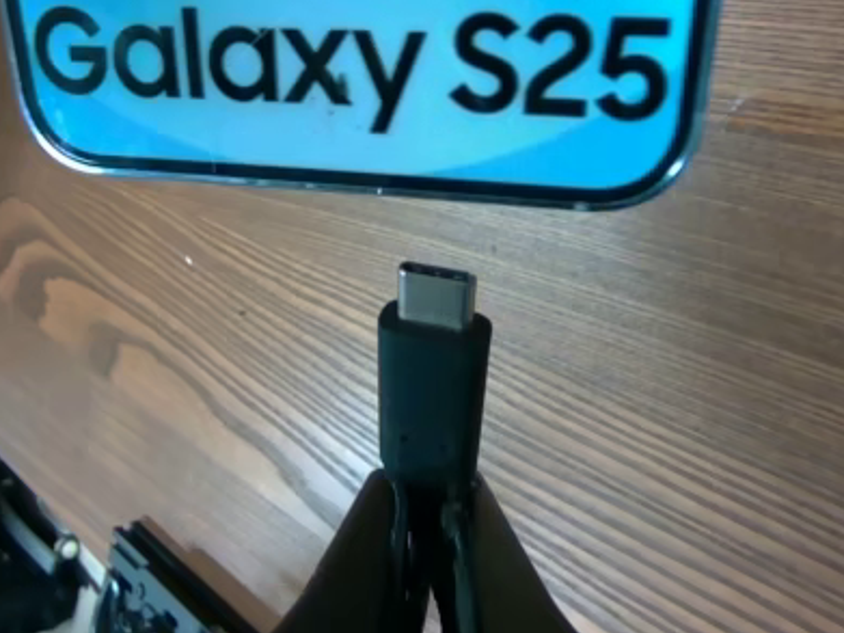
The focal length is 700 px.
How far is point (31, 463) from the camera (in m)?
0.605
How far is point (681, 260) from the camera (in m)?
0.285
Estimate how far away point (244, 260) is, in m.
0.443
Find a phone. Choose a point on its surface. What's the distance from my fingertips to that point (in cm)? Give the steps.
Where the fingertips would meet: at (425, 501), depth ≈ 9.5 cm
Phone: at (417, 27), depth ≈ 6.2 cm
Ahead = object depth - fingertip depth = 6.2 - 9.5 = -3.3 cm
Right of the fingertips ≈ -0.1 cm
Down from the fingertips ≈ -5.4 cm
Straight-line distance = √(ahead² + right² + down²) = √((-3.3)² + (-0.1)² + (-5.4)²) = 6.3 cm
